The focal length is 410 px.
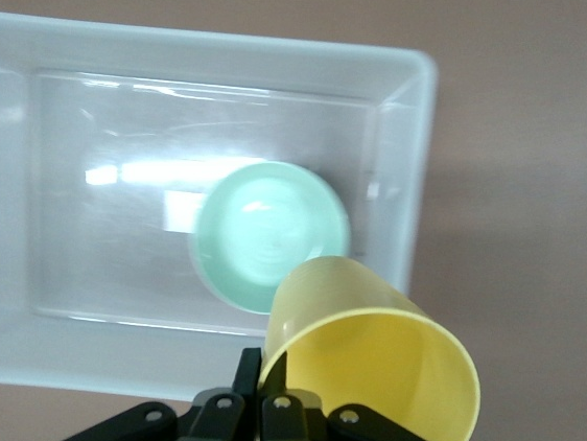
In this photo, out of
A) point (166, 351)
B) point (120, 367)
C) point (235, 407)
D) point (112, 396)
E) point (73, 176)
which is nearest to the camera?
point (235, 407)

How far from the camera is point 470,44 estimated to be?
1.123ft

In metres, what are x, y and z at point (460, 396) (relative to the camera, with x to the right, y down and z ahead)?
(0.062, 0.066, 0.148)

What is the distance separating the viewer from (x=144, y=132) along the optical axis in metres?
0.347

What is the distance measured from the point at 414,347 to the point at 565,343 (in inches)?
10.83

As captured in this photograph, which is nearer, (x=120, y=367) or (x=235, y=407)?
(x=235, y=407)

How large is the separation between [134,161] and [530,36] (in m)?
0.350

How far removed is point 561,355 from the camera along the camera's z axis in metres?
0.372

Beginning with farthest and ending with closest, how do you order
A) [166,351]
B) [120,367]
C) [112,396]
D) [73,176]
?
[112,396] → [73,176] → [166,351] → [120,367]

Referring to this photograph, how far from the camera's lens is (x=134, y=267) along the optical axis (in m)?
0.360

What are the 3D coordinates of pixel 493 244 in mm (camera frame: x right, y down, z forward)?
(178, 21, 360)

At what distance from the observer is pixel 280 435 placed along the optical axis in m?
0.097

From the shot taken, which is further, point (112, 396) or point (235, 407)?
point (112, 396)

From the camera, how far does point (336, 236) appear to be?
358 millimetres

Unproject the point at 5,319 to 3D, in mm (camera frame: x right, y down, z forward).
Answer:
(-245, 84, 335)

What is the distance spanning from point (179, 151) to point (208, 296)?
0.429 feet

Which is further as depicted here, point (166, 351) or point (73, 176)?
point (73, 176)

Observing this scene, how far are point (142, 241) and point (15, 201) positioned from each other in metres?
0.109

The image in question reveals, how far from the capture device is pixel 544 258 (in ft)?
1.188

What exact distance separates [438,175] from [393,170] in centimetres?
7.9

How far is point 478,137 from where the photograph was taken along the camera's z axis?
35.0cm

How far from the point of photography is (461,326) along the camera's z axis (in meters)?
0.368

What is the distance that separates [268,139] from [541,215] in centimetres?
24.9
